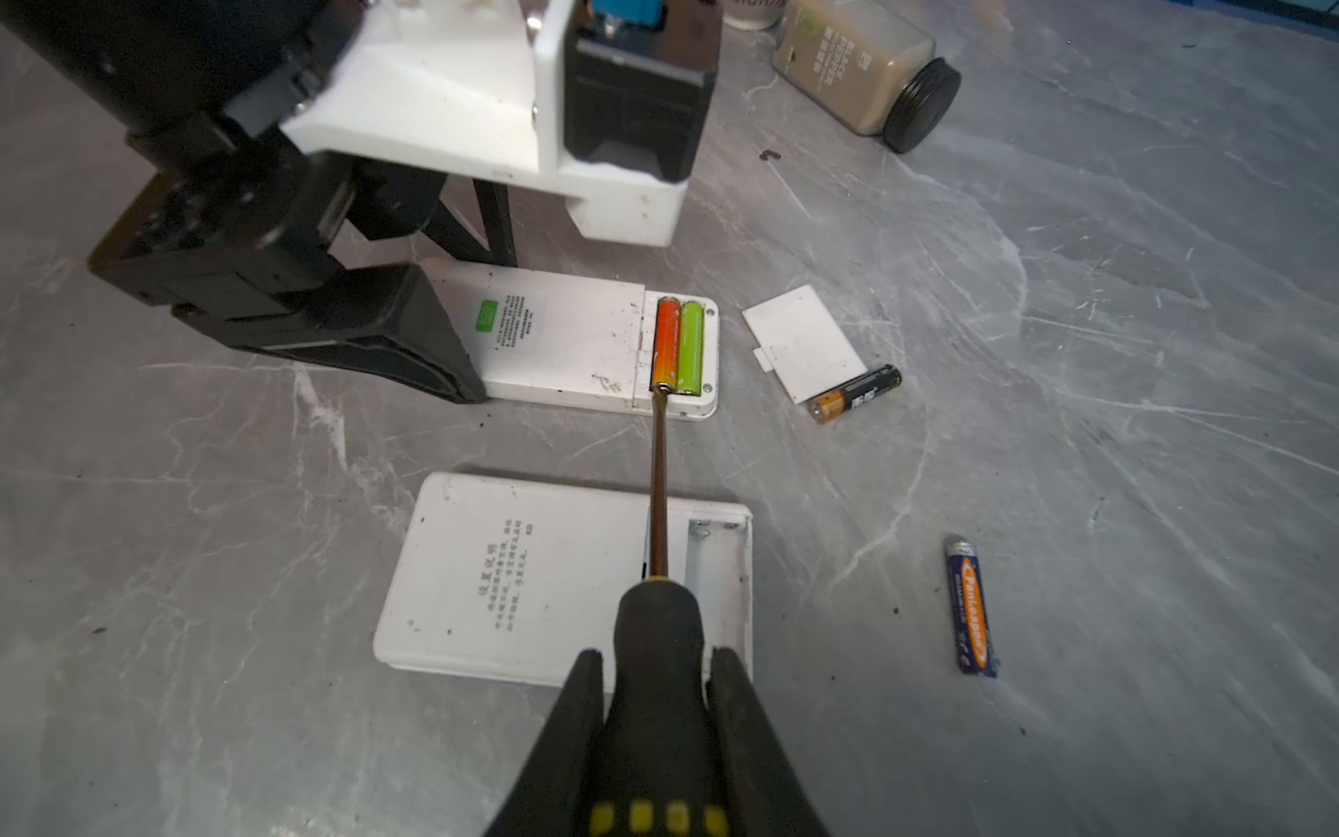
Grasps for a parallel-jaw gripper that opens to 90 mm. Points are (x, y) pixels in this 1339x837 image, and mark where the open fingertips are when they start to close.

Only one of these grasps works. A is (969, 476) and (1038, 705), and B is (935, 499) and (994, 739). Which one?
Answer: B

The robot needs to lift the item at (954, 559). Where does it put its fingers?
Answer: [[920, 603], [1003, 611]]

